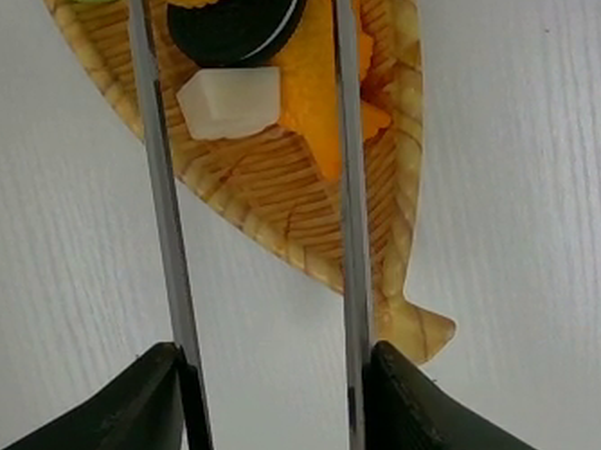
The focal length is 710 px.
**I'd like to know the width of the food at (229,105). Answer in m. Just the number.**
0.022

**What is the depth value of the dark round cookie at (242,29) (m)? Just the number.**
0.211

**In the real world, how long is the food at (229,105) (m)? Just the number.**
0.031

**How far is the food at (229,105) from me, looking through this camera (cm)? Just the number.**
21.3

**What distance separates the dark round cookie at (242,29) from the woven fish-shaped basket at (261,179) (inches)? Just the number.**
1.9

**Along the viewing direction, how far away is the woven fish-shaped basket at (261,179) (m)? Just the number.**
0.233

